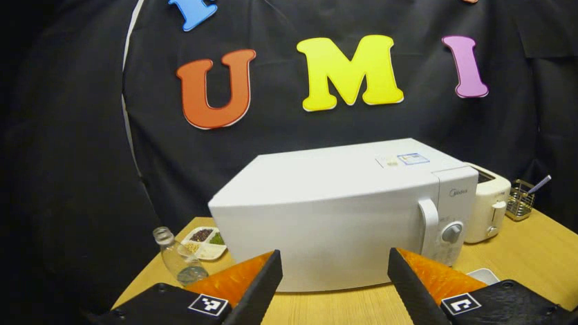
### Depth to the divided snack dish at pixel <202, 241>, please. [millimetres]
558 millimetres

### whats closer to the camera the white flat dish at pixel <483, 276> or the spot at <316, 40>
The white flat dish at pixel <483, 276>

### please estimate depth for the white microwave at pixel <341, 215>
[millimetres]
269 millimetres

